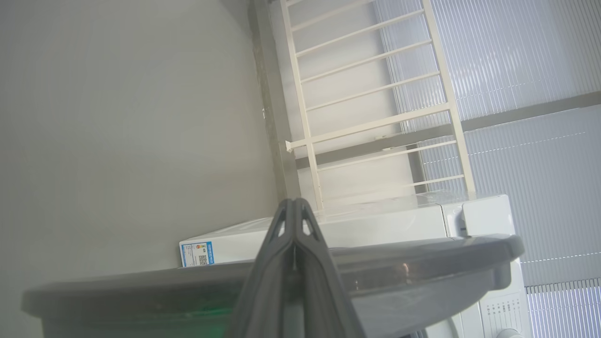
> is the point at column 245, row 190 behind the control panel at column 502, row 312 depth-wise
yes
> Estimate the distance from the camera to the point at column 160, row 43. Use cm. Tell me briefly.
Depth: 66.9 cm.
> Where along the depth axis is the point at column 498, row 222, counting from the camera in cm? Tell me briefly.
About 38.8 cm.
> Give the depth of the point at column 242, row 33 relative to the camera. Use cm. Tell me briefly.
I'd say 117.1 cm.
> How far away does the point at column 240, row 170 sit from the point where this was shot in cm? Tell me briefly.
92.2 cm from the camera.
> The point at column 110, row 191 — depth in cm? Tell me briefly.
Close to 47.5 cm.
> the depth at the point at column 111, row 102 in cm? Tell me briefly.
The point at column 111, row 102 sits about 50.9 cm away.
